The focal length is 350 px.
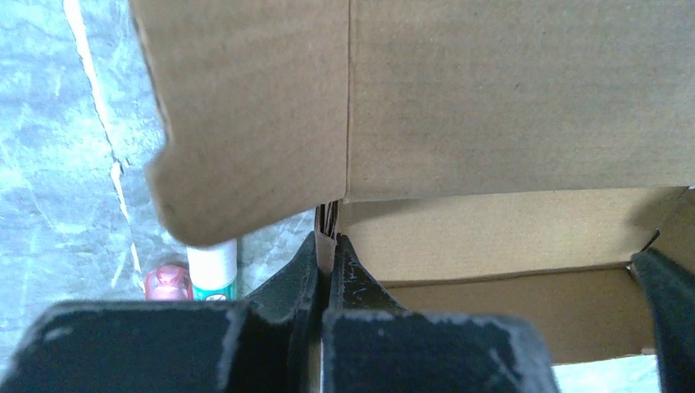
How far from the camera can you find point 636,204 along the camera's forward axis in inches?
6.68

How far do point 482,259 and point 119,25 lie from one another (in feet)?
0.59

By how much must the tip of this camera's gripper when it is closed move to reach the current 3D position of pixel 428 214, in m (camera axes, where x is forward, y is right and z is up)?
(0.010, 0.043, 0.011)

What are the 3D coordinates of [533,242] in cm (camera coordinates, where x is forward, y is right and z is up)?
(17.8, 9.5, -2.2)

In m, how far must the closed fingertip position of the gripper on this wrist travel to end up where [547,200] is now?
0.10

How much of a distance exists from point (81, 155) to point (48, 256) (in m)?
0.06

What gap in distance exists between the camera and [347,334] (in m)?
0.03

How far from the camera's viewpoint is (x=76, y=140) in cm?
12.9

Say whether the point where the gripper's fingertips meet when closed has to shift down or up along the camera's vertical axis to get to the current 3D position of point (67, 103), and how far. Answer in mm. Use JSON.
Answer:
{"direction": "up", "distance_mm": 50}

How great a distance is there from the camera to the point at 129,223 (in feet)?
0.49

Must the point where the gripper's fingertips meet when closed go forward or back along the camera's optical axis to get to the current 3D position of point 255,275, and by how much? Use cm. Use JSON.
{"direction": "forward", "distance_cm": 2.7}

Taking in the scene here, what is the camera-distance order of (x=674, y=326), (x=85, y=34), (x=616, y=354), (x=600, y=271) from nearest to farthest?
(x=85, y=34)
(x=674, y=326)
(x=616, y=354)
(x=600, y=271)

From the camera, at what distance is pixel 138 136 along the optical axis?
13.0 cm

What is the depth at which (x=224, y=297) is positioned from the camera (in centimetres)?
15.7

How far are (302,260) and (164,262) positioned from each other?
3.65 inches

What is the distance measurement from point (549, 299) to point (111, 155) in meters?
0.21

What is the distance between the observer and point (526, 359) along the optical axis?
3.1 centimetres

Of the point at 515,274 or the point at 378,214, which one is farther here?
the point at 515,274

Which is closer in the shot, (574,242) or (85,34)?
(85,34)

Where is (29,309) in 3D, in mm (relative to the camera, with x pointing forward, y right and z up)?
(171, -155, -54)

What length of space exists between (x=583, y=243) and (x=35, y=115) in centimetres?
24.5

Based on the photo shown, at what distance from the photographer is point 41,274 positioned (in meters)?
0.16

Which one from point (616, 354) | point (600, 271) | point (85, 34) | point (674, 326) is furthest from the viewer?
point (600, 271)

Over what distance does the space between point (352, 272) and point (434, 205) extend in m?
0.07

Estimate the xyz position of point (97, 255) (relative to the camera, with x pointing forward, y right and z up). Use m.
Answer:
(0.158, -0.112, -0.025)

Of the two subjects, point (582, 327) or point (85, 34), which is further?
point (582, 327)

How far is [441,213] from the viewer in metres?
0.16
